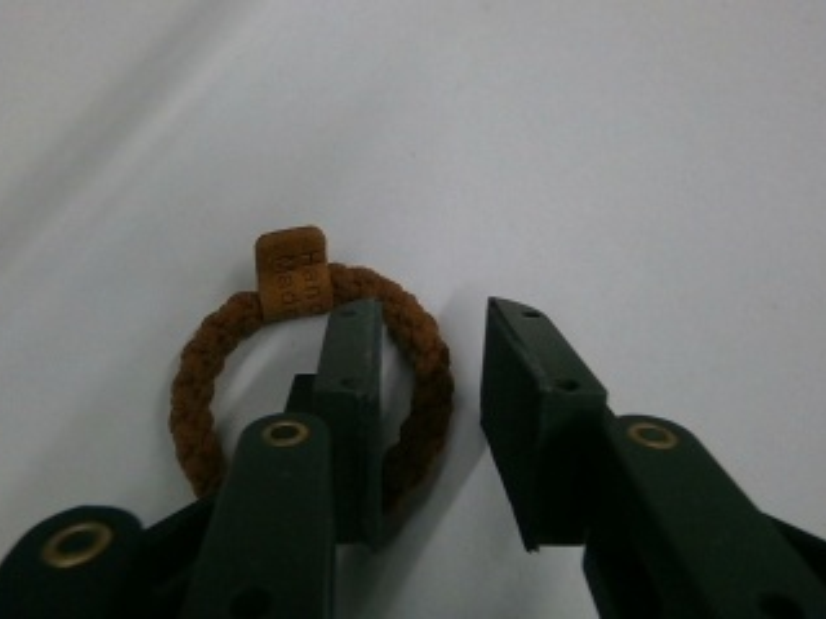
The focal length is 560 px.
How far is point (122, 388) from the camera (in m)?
0.11
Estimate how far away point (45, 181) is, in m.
0.12
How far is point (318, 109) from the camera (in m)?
0.14
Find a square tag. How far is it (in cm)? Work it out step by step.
Position in the image: (292, 274)
Endpoints: (284, 229), (299, 316)
Size in pixels = √((299 − 284)² + (316 − 229)²) = 88 px
Physical size ≈ 1.8 cm
Depth = focal length × physical size / size in pixels = 560 × 1.8 / 88 = 11.5 cm
